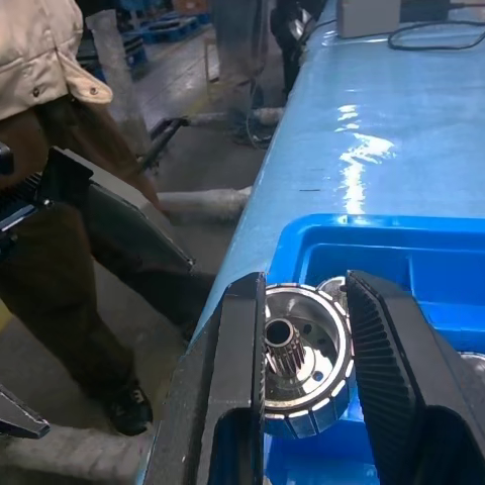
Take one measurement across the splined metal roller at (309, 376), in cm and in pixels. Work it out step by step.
Physical size ~ 4.2 cm
Edges: (309, 286), (309, 435)
Apparent size = 435 - 286 = 149 px
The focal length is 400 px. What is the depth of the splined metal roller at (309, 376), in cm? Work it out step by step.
Depth = focal length * physical size / apparent size = 400 * 4.2 / 149 = 11.3 cm
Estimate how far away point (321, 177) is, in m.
0.38
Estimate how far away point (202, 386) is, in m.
0.07
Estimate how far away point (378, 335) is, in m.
0.08
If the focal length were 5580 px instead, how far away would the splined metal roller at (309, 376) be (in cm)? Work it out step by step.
Depth = focal length * physical size / apparent size = 5580 * 4.2 / 149 = 157.3 cm
